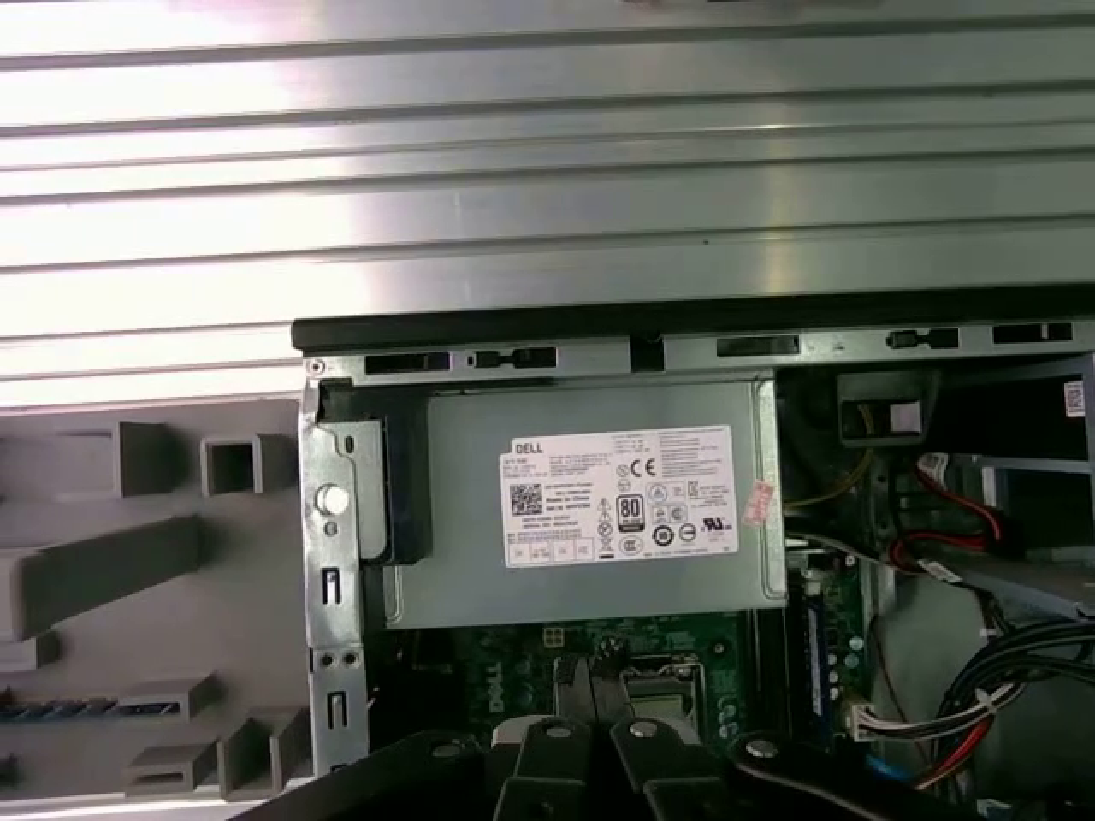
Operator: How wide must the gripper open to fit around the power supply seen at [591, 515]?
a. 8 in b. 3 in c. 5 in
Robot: b. 3 in
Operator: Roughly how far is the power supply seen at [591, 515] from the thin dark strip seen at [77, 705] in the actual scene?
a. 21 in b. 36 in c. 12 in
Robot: c. 12 in
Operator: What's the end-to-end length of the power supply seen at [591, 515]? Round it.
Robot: 4 in
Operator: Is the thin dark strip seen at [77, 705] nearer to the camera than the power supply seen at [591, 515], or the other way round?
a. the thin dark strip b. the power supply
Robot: b. the power supply
